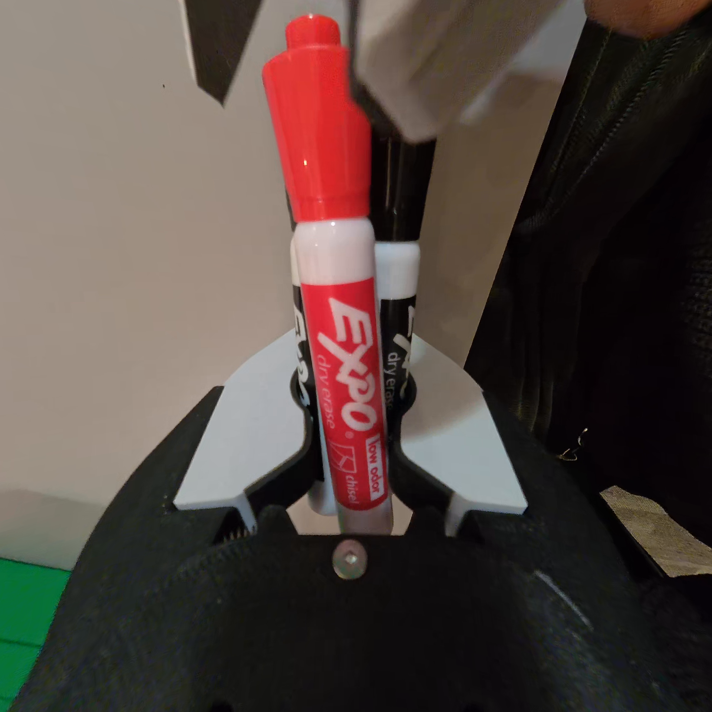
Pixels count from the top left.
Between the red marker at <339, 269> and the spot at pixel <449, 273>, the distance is 11.7 centimeters.
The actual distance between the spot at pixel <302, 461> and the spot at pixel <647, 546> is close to 178.9 centimeters.
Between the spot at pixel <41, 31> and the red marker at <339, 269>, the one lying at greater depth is the spot at pixel <41, 31>.
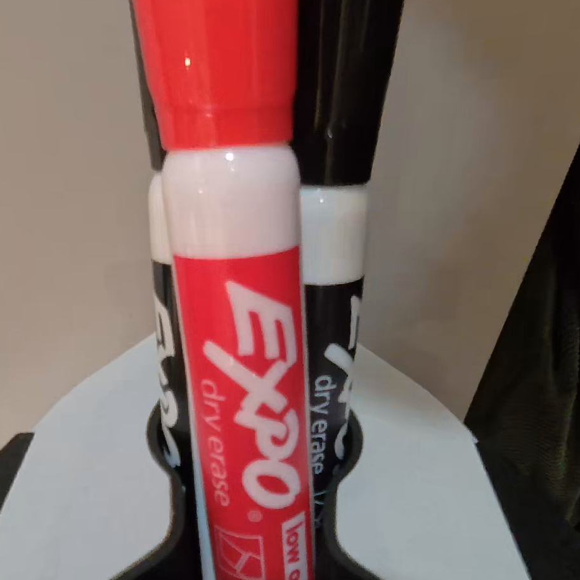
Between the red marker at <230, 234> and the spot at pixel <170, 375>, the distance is 3.0 centimeters.
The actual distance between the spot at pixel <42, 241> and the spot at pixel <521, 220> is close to 13.6 centimeters.
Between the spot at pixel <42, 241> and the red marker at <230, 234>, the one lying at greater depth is the spot at pixel <42, 241>.
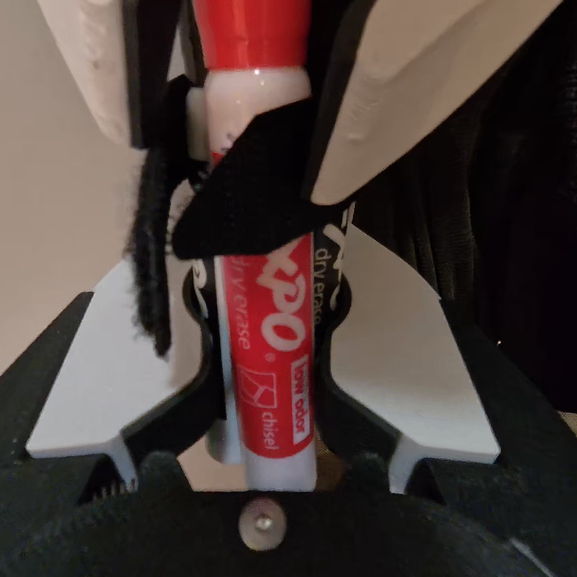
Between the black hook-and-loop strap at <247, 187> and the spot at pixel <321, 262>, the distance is 3.0 centimeters.
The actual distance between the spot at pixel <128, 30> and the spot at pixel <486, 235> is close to 24.6 centimeters.
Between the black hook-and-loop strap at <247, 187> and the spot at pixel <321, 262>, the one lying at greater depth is the spot at pixel <321, 262>.
